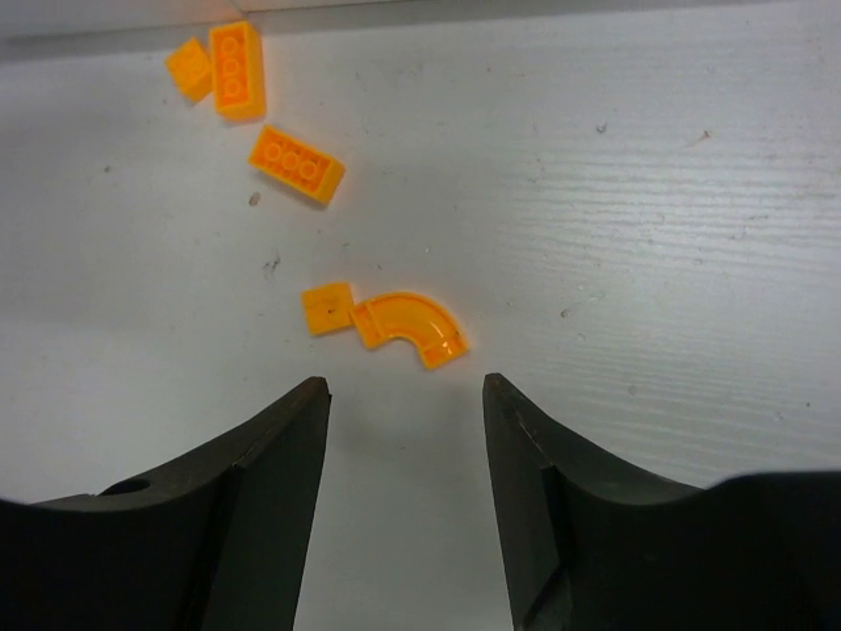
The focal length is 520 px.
Looking at the picture, what's the actual width of the small orange square near (326,309)?
Approximately 19mm.

Next, the distance between the small orange square near (326,309) and the orange elbow near (410,327).
32mm or so.

